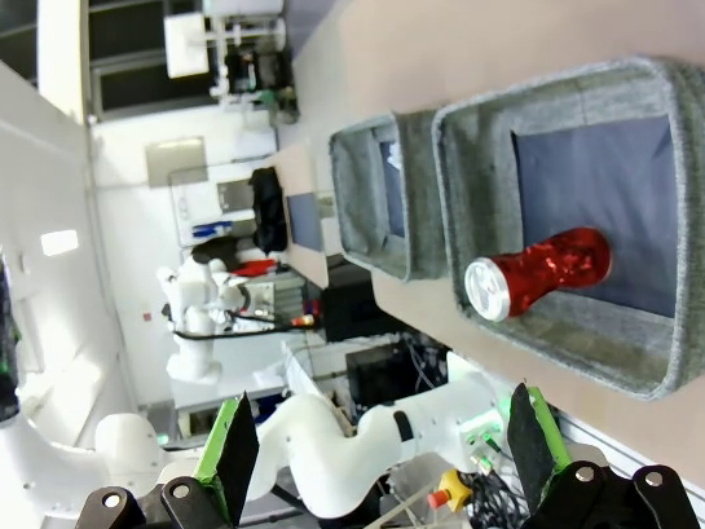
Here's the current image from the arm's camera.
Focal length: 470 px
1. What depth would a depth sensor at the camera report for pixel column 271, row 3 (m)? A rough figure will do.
I'd estimate 4.1m.
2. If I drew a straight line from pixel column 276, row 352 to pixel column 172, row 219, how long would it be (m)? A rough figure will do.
My estimate is 3.2m.
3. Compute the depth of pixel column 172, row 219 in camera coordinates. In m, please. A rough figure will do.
It's roughly 5.3m from the lens.
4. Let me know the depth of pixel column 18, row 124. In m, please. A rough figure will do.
Maybe 3.0m.
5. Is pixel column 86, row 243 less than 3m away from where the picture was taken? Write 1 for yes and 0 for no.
0
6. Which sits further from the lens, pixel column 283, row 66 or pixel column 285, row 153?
Pixel column 283, row 66.
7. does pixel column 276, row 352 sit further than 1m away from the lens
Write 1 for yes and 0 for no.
1
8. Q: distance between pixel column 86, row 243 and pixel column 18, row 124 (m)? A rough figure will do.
Best guess: 1.8m.
